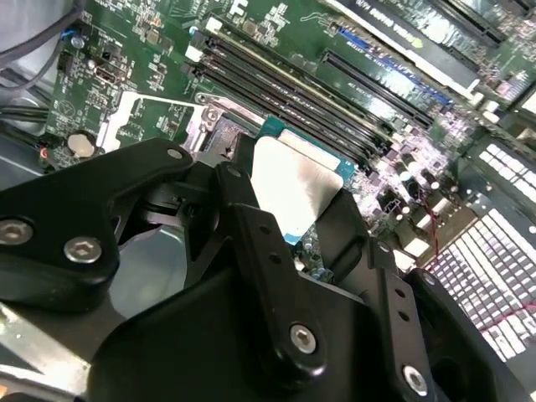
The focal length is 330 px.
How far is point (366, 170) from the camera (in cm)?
24.4
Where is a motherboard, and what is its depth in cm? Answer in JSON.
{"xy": [391, 85], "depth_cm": 22.5}
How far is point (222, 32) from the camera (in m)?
0.206
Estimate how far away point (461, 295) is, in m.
0.219
